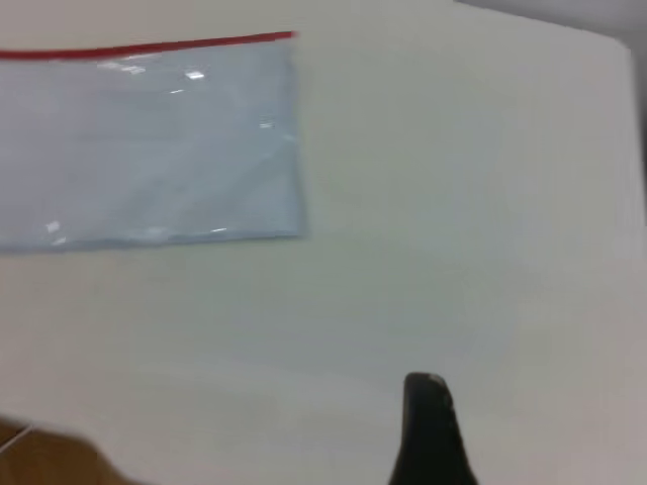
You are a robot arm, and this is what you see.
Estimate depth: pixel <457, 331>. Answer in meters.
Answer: Pixel <457, 331> sits about 0.503 meters away.
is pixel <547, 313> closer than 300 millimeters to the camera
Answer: no
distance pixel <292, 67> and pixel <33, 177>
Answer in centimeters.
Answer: Best guess: 27.3 centimeters.
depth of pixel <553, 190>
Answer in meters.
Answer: Depth: 0.590 meters.
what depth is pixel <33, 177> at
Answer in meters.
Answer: Pixel <33, 177> sits about 0.543 meters away.
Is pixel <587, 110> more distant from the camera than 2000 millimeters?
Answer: no
